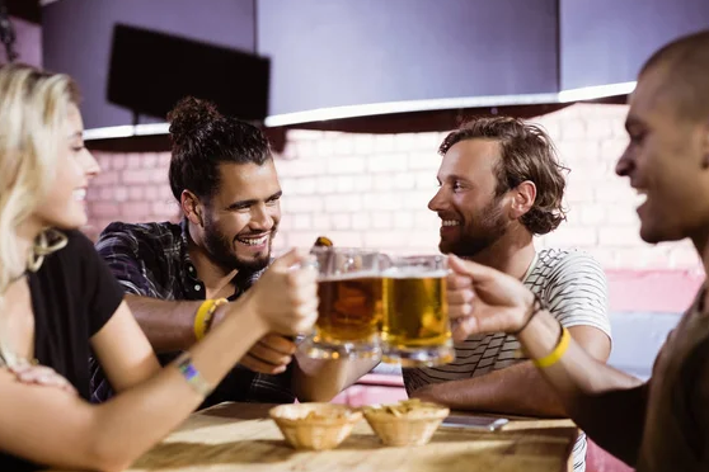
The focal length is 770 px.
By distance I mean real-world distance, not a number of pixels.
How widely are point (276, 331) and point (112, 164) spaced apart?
3842 mm

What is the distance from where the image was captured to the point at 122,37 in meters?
4.63

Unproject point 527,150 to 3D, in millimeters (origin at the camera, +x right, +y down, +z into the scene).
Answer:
(559, -276, 2467)

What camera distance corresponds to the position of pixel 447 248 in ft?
7.92

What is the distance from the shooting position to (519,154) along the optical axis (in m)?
2.44

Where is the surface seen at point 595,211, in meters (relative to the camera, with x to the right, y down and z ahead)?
(1.12, -0.12, 3.56)

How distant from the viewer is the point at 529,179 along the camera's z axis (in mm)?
2442

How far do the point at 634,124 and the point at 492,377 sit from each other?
711mm

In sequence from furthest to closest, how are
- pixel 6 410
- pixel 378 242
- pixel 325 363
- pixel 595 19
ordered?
1. pixel 378 242
2. pixel 595 19
3. pixel 325 363
4. pixel 6 410

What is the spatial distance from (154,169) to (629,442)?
383cm

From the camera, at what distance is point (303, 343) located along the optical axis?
145 cm

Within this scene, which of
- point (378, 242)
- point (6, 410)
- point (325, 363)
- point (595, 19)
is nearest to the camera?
point (6, 410)

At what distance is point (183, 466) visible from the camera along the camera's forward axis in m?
1.33

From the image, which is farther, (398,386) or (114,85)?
(114,85)

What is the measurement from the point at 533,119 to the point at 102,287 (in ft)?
8.52

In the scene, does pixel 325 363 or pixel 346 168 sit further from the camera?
pixel 346 168

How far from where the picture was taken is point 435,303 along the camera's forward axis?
4.41 ft

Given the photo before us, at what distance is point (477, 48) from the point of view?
3580 millimetres

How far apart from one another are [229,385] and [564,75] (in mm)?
2127

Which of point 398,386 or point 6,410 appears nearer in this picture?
point 6,410

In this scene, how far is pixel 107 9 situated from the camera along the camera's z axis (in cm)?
466

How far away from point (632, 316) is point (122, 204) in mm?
3132

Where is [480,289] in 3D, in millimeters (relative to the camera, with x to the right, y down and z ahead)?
(258, 110, 1564)
